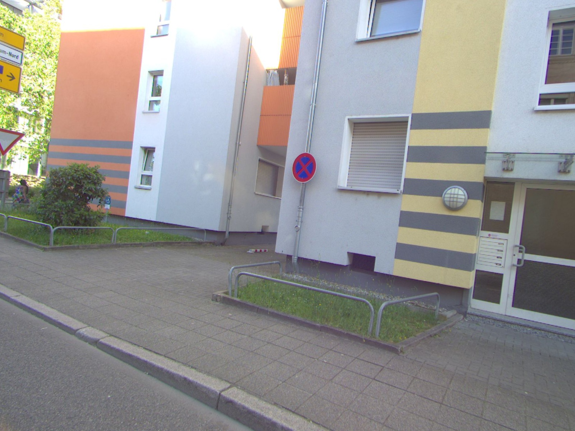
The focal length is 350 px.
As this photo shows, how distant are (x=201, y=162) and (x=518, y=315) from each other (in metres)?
10.2

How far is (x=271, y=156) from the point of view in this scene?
47.3 ft

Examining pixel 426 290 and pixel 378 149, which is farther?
pixel 378 149

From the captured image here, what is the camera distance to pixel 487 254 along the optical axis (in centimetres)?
579

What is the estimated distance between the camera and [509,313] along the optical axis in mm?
5575

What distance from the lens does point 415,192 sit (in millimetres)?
6062

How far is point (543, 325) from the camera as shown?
5.24 meters

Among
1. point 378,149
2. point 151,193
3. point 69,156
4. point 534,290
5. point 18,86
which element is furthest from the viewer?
point 69,156

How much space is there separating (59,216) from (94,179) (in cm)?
130

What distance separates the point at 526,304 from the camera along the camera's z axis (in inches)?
214

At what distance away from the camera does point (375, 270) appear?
676cm

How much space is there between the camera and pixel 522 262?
5.52 m

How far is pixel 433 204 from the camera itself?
592cm

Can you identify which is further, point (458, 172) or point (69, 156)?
point (69, 156)

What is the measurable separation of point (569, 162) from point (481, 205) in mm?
1272

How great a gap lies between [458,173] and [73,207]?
30.5 feet

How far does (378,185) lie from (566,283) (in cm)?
335

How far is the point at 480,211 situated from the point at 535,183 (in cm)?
99

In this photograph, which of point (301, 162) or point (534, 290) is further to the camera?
point (301, 162)

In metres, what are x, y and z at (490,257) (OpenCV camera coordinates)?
(3.42, 0.69, 5.78)

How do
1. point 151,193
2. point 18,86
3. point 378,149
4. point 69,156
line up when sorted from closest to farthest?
point 378,149 < point 18,86 < point 151,193 < point 69,156

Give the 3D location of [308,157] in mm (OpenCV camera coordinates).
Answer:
(436, -1106, 7096)

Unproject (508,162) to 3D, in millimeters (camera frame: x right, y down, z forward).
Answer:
(3413, -782, 5313)
